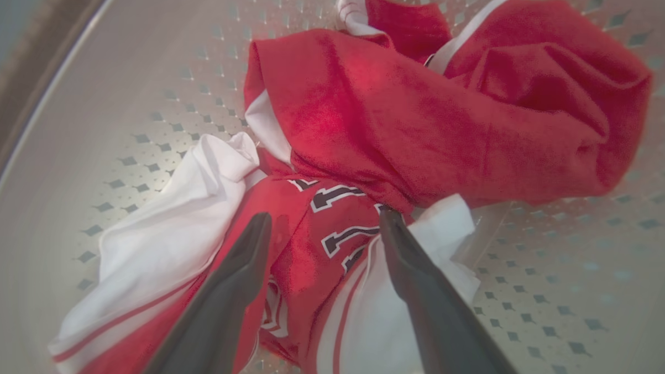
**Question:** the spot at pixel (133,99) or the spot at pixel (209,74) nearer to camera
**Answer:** It looks like the spot at pixel (133,99) is nearer.

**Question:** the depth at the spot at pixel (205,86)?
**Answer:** Maybe 13.1 centimetres.

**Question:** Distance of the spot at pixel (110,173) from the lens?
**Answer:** Roughly 11.2 centimetres.

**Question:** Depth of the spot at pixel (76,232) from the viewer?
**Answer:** Close to 10.9 centimetres.

